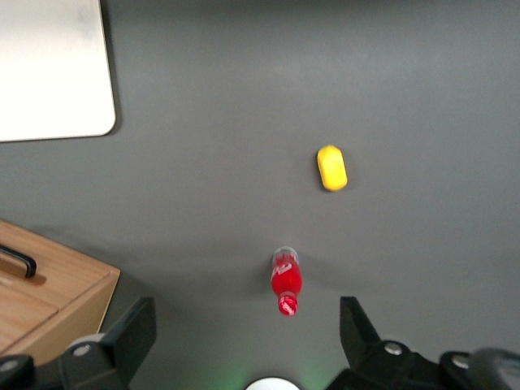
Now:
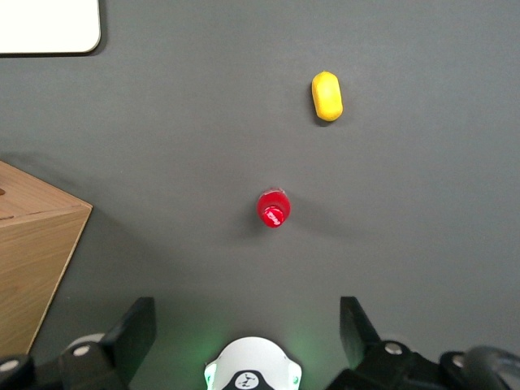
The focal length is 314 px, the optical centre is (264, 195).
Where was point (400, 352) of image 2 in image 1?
on the gripper
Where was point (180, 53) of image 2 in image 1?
[191, 130]
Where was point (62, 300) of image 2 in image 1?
hidden
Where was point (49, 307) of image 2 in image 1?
hidden
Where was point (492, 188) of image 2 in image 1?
[489, 241]
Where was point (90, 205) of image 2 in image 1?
[118, 271]
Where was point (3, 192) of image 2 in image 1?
[45, 280]
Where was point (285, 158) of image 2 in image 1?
[294, 222]
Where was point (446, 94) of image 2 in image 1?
[445, 157]
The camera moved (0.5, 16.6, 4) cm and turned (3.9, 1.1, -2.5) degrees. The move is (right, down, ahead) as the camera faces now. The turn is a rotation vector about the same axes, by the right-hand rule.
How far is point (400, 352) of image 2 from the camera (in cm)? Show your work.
Match in image 1: it moves with the camera, so can't triangulate
Depth ≈ 9.2 cm
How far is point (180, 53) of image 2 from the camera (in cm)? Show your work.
Match in image 1: (191, 130)
Lens distortion: small
With the camera's turn undone = (191, 130) rotated by (-3.9, -1.1, 2.5) degrees = (188, 149)
Shift in y = 149 - 53 = 96 px
Pixels from centre = 149 - 195 = -46 px
Depth = (focal length · move down - pixels from centre · move ahead) / shift = (314 · 16.6 - (-46) · 4) / 96 = (5212.4 - (-184)) / 96 = 5396.4 / 96 = 56.2 cm
